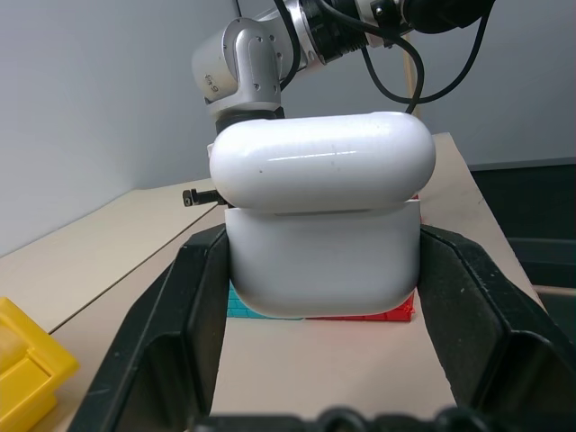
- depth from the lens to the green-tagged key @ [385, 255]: green-tagged key not visible
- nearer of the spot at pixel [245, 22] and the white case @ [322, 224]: the white case @ [322, 224]
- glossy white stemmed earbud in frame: no
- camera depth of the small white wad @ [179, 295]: not in frame
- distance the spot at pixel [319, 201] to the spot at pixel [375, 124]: 0.020 meters
